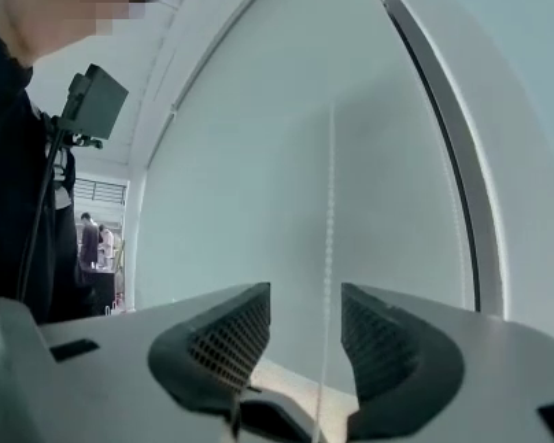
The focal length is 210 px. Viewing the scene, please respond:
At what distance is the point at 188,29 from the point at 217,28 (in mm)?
261

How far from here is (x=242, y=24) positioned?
815 mm

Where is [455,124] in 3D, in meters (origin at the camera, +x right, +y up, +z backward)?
(0.259, 0.134, -0.212)

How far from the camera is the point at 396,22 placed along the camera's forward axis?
0.839 feet

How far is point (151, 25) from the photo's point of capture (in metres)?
1.038

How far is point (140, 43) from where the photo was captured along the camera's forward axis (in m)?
1.177

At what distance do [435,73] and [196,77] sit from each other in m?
1.577

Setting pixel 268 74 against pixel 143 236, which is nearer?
pixel 268 74

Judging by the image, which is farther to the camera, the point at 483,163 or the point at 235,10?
the point at 235,10

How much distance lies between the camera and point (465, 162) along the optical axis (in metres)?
0.208

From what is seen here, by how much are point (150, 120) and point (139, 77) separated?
466mm

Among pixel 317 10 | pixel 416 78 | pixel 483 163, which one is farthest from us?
pixel 317 10

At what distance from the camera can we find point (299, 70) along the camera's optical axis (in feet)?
1.537

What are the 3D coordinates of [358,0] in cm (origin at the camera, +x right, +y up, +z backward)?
(18.8, 54.5, -31.3)

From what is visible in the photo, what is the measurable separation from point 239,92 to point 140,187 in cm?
291.3

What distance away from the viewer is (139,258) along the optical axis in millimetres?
2471

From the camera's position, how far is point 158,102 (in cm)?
164.9

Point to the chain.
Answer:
(328, 224)
